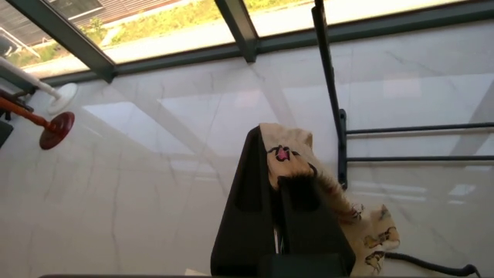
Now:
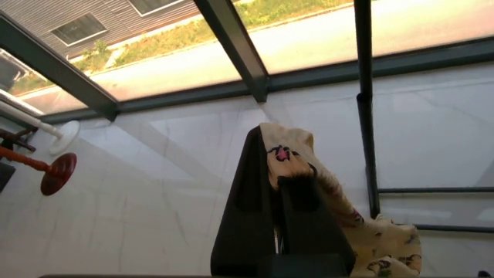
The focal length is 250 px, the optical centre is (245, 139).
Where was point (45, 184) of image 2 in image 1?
[43, 139]
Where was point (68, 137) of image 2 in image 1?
[66, 97]
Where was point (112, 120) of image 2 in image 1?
[109, 82]
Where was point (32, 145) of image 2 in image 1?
[30, 106]
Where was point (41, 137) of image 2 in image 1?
[39, 98]
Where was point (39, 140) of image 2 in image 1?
[37, 102]
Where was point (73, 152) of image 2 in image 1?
[71, 111]
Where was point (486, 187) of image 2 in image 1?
[438, 127]
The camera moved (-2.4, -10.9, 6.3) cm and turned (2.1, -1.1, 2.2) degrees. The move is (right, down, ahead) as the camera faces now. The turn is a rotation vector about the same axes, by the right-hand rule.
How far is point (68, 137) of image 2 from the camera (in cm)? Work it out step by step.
Match in image 1: (66, 97)
Lens distortion: small
Corrected for the turn = (66, 97) rotated by (-2.1, 1.1, -2.2) degrees = (73, 114)
Parallax in y = 114 − 137 = -23 px
Pixels from centre = 114 − 139 = -25 px
Depth = (focal length × move down − pixels from centre × move ahead) ÷ parallax = (250 × (-10.9) − (-25) × 6.3) ÷ (-23) = (-2725 − (-157.5)) ÷ (-23) = -2567.5 ÷ (-23) = 111.6 cm
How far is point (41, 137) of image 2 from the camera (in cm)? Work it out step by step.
Match in image 1: (39, 98)
Lens distortion: small
Corrected for the turn = (39, 98) rotated by (-2.1, 1.1, -2.2) degrees = (47, 116)
Parallax in y = 116 − 137 = -21 px
Pixels from centre = 116 − 139 = -23 px
Depth = (focal length × move down − pixels from centre × move ahead) ÷ parallax = (250 × (-10.9) − (-23) × 6.3) ÷ (-21) = (-2725 − (-144.9)) ÷ (-21) = -2580.1 ÷ (-21) = 122.9 cm
